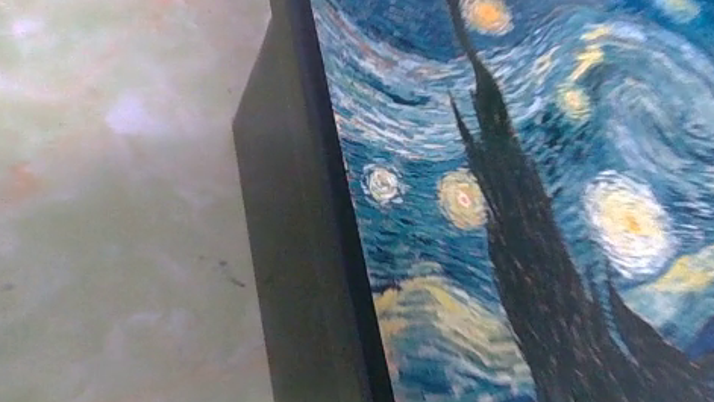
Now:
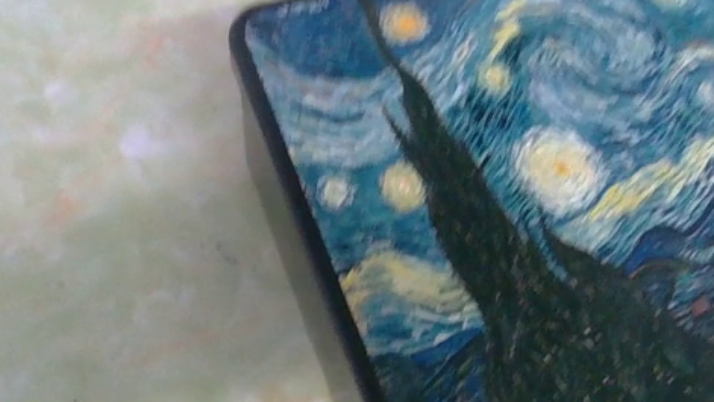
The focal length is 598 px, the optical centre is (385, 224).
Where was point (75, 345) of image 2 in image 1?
[19, 373]
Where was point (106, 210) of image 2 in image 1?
[81, 196]
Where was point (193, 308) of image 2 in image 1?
[184, 339]
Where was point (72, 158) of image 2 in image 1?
[40, 121]
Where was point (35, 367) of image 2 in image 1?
out of view
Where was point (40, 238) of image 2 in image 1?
out of view
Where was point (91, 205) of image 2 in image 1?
[61, 187]
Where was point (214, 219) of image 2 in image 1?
[219, 227]
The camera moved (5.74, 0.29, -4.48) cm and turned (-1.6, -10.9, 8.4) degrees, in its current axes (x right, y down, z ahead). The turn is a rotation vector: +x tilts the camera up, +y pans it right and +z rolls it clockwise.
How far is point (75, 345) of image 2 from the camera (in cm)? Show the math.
Match in image 1: (19, 373)
Lens distortion: small
Without the rotation = (19, 373) rotated by (1.6, 10.9, -8.4) degrees = (183, 383)
Parallax in x = 183 - 75 = 108 px
Pixels from centre = 183 - 385 = -202 px
Depth = (focal length · move right - pixels from centre · move ahead) / parallax = (598 · 5.74 - (-202) · (-4.48)) / 108 = (3432.52 - 904.96) / 108 = 2527.56 / 108 = 23.4 cm
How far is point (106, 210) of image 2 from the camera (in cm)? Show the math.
Match in image 1: (81, 196)
Lens distortion: small
Without the rotation = (81, 196) rotated by (1.6, 10.9, -8.4) degrees = (211, 215)
Parallax in x = 211 - 106 = 105 px
Pixels from centre = 211 - 385 = -174 px
Depth = (focal length · move right - pixels from centre · move ahead) / parallax = (598 · 5.74 - (-174) · (-4.48)) / 105 = (3432.52 - 779.52) / 105 = 2653 / 105 = 25.3 cm
